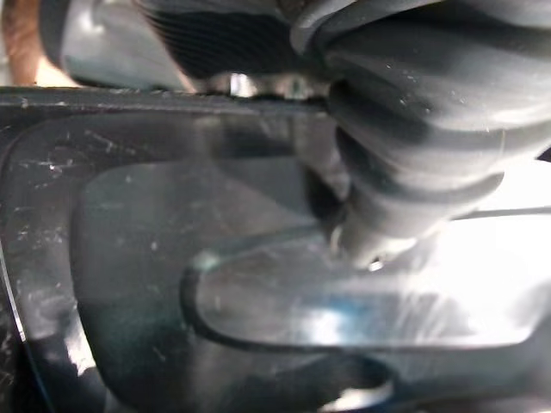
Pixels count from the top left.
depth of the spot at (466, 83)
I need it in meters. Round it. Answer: Around 0.05 meters
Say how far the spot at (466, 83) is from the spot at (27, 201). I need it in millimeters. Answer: Around 137 millimeters
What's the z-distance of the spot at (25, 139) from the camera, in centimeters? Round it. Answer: Around 9 centimeters
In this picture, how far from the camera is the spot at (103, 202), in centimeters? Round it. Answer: Around 10 centimeters
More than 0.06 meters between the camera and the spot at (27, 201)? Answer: Yes
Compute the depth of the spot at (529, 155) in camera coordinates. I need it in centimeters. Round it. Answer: Around 6 centimeters
